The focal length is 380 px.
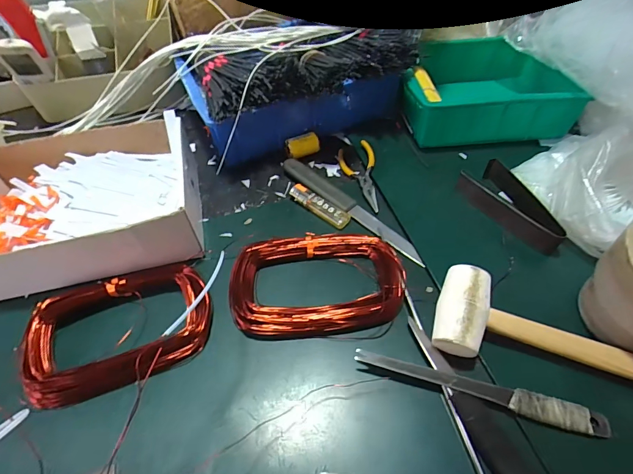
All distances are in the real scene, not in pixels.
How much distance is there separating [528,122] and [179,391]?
0.560m

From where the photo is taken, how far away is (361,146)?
0.542 meters

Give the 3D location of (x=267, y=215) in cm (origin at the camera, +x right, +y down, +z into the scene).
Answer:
(-6.3, -2.7, 47.9)

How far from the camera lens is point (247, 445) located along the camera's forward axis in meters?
0.316

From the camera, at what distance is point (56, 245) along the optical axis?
14.40 inches

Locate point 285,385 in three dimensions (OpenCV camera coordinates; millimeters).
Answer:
(-29, 138, 352)

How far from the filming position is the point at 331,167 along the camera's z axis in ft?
1.762

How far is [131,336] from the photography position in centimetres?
37.7

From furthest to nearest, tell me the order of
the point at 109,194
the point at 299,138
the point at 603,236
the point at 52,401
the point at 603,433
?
the point at 299,138 > the point at 109,194 > the point at 603,236 > the point at 52,401 > the point at 603,433

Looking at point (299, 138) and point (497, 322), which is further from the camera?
point (299, 138)

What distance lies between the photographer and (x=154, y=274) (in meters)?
0.404

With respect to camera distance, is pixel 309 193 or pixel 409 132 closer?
pixel 309 193

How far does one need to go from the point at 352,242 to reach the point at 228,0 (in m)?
0.441

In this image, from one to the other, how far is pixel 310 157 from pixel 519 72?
40.2cm

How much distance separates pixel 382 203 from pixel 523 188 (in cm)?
17.7

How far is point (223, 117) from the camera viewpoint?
45.5 cm

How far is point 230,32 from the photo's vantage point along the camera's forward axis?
544mm

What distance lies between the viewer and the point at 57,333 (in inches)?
15.14

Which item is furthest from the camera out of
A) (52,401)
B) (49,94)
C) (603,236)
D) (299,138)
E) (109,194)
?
(49,94)

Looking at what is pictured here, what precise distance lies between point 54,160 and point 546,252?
0.605 m

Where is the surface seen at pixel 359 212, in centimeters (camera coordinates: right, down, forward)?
(5.4, -3.0, 47.1)
